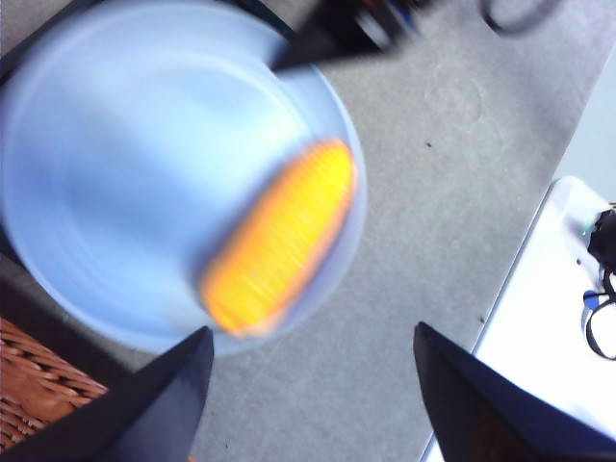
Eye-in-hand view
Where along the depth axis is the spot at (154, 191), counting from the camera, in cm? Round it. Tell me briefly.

The spot at (154, 191) is at a depth of 26 cm.

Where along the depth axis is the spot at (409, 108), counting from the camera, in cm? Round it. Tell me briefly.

The spot at (409, 108) is at a depth of 40 cm.

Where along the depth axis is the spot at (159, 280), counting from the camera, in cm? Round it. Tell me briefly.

The spot at (159, 280) is at a depth of 27 cm.

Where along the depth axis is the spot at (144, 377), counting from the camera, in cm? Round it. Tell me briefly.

The spot at (144, 377) is at a depth of 9 cm.

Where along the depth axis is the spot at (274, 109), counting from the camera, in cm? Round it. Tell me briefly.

The spot at (274, 109) is at a depth of 30 cm.

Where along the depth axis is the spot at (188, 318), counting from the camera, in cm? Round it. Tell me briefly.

The spot at (188, 318) is at a depth of 27 cm.

